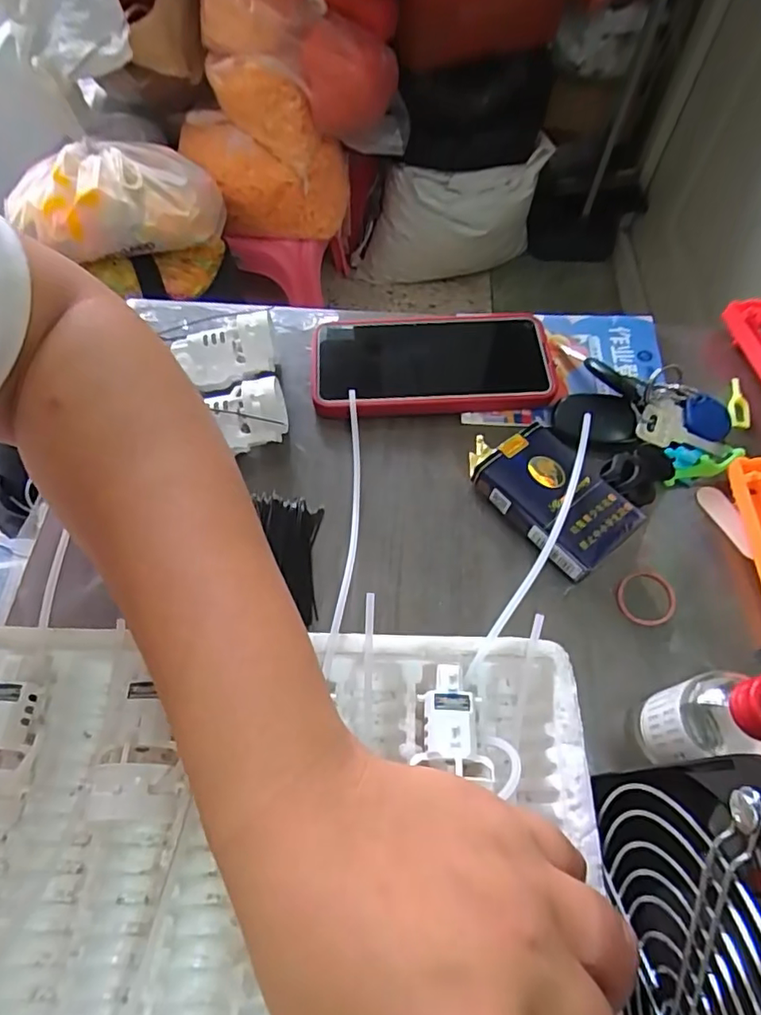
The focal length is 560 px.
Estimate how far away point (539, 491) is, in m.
0.31
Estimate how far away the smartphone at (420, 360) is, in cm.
38.0
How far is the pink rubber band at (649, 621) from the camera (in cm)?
31.1
